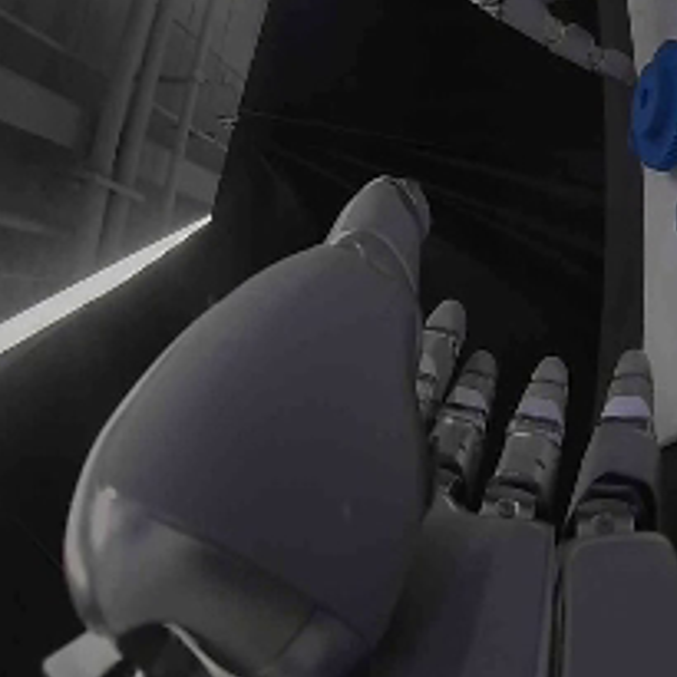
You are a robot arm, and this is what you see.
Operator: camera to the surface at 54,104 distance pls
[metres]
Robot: 1.655 m
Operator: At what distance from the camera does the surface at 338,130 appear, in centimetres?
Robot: 119.8 cm
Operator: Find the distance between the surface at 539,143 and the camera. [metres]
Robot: 1.025 m
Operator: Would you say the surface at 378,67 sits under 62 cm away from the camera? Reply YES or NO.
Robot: NO
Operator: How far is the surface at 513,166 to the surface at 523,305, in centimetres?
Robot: 29.6 cm
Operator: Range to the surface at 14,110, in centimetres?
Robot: 152.7 cm
